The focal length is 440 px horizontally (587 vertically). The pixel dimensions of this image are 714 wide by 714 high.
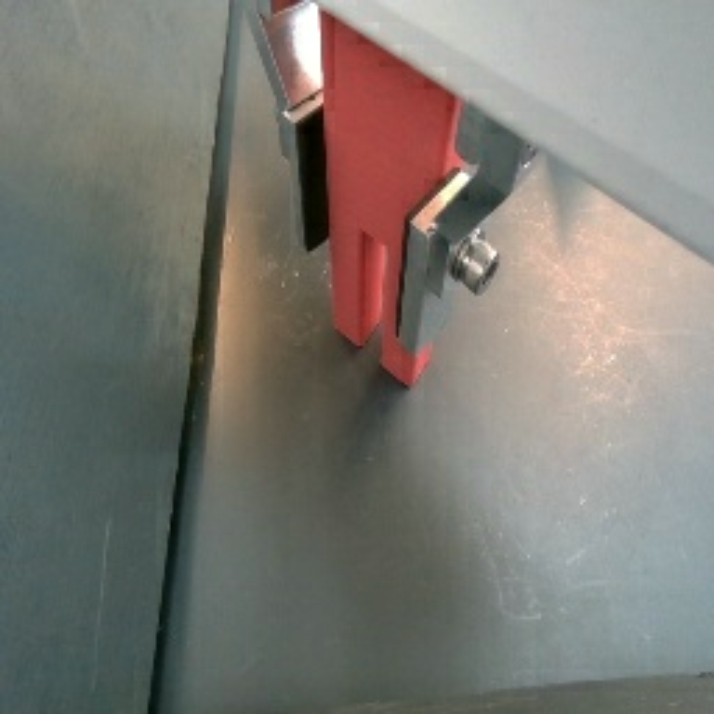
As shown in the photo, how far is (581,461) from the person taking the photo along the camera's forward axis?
0.531 feet

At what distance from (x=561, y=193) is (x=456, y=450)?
127 mm

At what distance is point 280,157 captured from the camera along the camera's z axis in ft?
0.769

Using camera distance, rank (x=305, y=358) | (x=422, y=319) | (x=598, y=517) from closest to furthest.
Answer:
(x=422, y=319) < (x=598, y=517) < (x=305, y=358)

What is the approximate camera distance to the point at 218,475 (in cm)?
16.1

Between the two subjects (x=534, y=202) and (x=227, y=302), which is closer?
(x=227, y=302)

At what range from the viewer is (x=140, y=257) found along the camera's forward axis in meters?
0.168

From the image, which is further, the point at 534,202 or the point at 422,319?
the point at 534,202

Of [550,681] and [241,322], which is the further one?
[241,322]

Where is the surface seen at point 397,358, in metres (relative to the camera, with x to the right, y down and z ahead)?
(0.019, 0.000, 0.169)

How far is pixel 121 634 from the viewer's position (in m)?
0.123

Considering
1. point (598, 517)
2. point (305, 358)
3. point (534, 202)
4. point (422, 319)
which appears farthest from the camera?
point (534, 202)

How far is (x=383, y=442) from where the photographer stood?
0.545 ft

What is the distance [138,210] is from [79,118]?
0.034 metres

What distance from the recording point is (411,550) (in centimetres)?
14.9

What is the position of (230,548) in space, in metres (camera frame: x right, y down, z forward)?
(-0.041, 0.050, 0.151)

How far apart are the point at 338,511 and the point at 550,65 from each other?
123 millimetres

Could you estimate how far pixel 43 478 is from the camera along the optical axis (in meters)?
0.122

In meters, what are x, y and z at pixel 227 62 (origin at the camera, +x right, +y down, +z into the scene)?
(-0.077, -0.139, 0.272)

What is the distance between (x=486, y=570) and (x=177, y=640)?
0.103 metres

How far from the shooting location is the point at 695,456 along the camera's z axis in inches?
6.38

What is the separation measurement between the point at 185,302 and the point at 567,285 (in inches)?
6.58

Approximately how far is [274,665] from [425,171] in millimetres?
119
